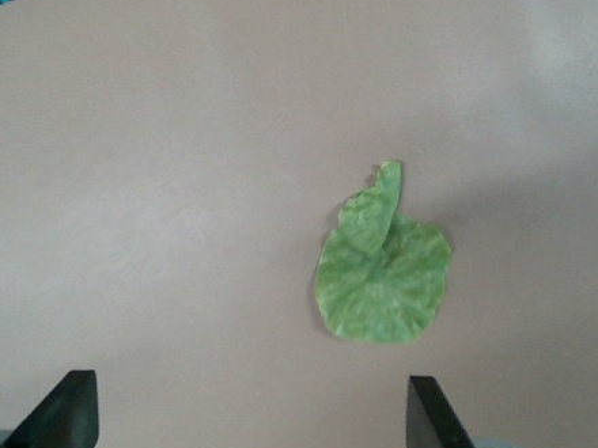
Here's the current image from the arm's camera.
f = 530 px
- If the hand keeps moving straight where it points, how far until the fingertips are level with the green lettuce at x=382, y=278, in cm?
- That'd be 26.6 cm.
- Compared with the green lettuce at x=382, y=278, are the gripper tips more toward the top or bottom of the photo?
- The gripper tips are closer to the bottom edge than the green lettuce at x=382, y=278.
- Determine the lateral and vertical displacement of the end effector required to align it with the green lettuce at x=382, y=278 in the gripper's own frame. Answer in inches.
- You'd move 3.5 in right and 0.9 in down.
